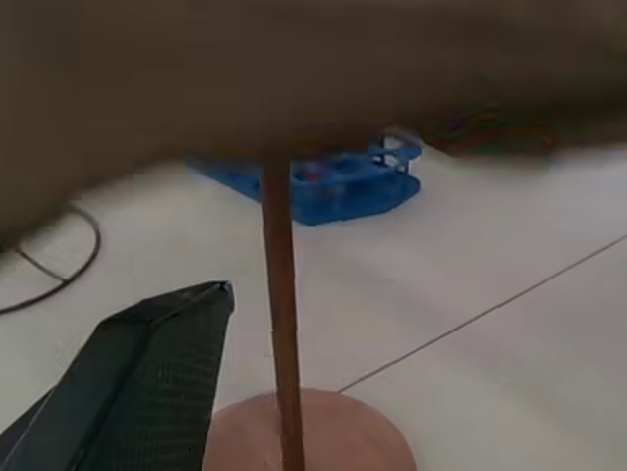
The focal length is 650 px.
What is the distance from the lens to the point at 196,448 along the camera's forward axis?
8.8cm

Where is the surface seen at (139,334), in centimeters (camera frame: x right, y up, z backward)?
(-2.0, -1.2, -7.6)

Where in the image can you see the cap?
(280,15)

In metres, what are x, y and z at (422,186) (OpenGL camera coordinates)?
(0.111, 0.049, -0.647)

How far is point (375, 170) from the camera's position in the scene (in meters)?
0.602

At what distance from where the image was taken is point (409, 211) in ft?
2.011

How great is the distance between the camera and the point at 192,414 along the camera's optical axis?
0.284ft

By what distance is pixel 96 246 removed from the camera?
57.8cm

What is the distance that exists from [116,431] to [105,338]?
14mm

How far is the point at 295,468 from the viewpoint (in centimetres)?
35.0

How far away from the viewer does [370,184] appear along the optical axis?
60.5cm

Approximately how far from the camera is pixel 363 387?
0.434 metres

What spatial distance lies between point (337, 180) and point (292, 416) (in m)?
0.298
